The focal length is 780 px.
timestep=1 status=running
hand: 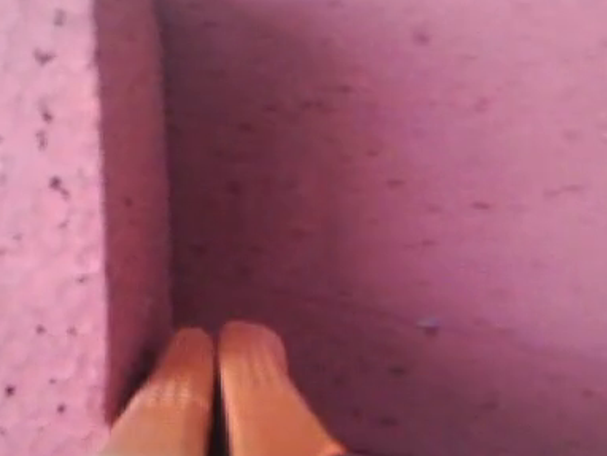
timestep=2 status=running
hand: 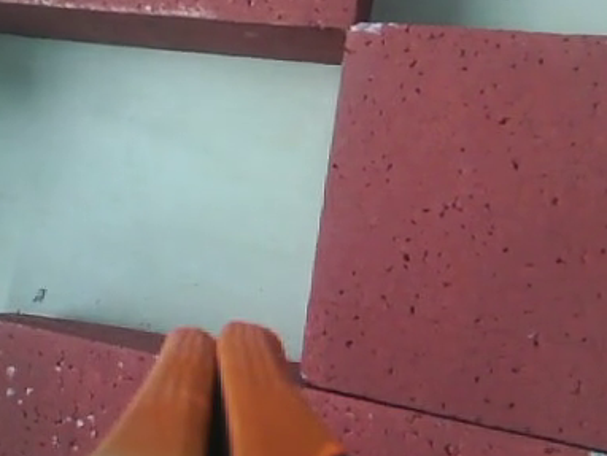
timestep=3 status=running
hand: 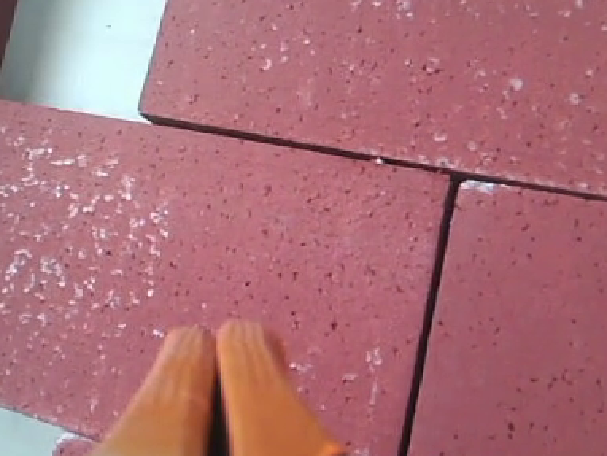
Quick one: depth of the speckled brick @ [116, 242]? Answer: 11.8 inches
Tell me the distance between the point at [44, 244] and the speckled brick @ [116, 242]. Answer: 1.3 inches
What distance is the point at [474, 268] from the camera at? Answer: 10.4 inches
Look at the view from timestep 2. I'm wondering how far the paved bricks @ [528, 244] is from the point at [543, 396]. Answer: 1.7 inches
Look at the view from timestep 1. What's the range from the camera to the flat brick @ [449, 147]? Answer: 5.5 inches
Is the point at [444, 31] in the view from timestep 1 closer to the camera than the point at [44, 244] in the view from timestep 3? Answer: yes
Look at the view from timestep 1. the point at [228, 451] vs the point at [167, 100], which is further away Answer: the point at [167, 100]
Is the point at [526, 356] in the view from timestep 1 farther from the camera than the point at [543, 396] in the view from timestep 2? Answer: no
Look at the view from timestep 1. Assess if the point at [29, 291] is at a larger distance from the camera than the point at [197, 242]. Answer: no
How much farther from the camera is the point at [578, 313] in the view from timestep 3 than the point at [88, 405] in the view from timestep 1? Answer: 6.0 inches
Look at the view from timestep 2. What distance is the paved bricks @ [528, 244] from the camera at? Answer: 9.6 inches
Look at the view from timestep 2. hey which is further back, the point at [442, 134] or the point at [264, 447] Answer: the point at [442, 134]
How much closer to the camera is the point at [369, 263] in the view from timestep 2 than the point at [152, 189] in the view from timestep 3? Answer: 1.8 inches
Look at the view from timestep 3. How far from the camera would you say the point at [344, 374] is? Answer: 10.6 inches
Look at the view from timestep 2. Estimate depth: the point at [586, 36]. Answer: 9.6 inches
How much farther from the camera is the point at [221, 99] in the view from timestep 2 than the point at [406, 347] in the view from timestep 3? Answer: 1.9 inches
